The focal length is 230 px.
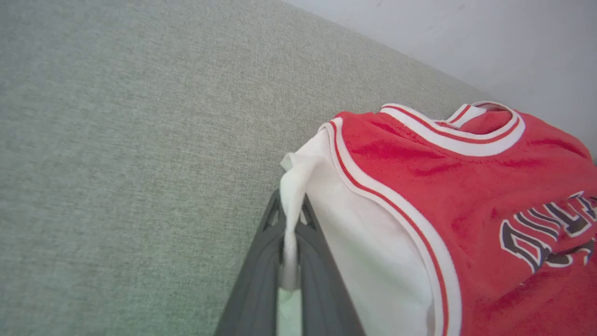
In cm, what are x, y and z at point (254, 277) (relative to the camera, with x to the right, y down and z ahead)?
(-1.1, 3.0, 6.0)

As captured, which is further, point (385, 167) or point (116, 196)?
point (385, 167)

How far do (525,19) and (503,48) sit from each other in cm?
5.9

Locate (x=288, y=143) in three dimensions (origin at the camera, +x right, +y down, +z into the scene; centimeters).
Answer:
(-0.4, -1.2, 14.9)

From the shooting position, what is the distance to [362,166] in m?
0.152

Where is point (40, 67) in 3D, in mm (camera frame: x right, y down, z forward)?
(-140, -53, 119)

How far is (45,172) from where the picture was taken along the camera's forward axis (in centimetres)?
9.9

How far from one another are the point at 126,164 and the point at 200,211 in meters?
0.043

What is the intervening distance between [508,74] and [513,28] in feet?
0.396

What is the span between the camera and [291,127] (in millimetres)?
156

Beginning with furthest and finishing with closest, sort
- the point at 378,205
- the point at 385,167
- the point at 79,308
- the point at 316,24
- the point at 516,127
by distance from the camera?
1. the point at 316,24
2. the point at 516,127
3. the point at 385,167
4. the point at 378,205
5. the point at 79,308

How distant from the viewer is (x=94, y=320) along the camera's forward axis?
8.6 centimetres

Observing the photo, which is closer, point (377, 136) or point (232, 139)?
point (232, 139)

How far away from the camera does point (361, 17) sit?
391mm

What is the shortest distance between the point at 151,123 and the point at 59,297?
0.085 meters

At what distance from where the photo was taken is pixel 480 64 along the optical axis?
453 mm

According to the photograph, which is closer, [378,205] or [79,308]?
[79,308]

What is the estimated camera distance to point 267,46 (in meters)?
0.191

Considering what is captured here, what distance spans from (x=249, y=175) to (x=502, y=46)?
1.820ft

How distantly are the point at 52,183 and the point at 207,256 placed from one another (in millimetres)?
77

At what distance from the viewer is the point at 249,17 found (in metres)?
0.205

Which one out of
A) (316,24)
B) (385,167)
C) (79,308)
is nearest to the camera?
(79,308)

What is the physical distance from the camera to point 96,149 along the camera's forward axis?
0.111 metres
